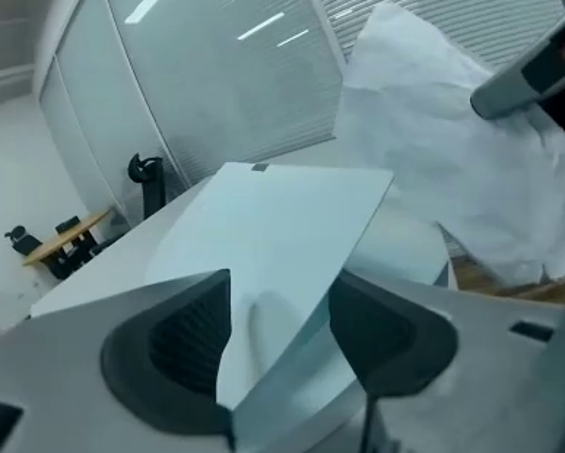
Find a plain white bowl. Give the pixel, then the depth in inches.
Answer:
I don't see the plain white bowl anywhere in the frame.
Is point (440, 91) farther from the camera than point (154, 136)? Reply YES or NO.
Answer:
NO
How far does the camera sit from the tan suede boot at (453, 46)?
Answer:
I'd need a view that shows the tan suede boot, and this one doesn't.
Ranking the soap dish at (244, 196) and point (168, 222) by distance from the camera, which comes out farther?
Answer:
I'd need a view that shows the soap dish, and this one doesn't.
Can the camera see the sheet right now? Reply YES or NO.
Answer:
YES
